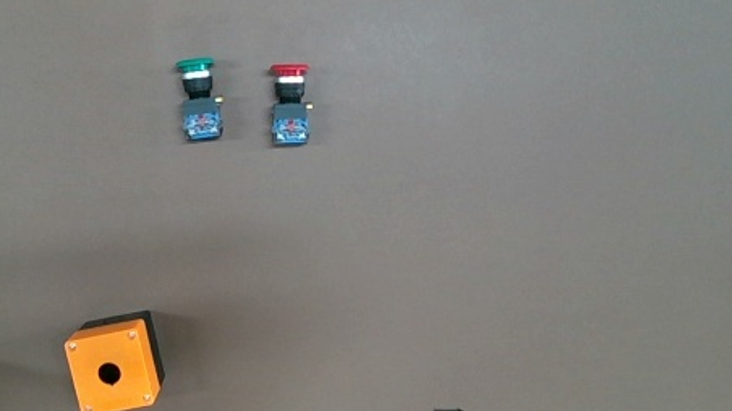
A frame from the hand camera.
depth to the orange box:
0.601 m.
the orange box_width:
0.084 m.
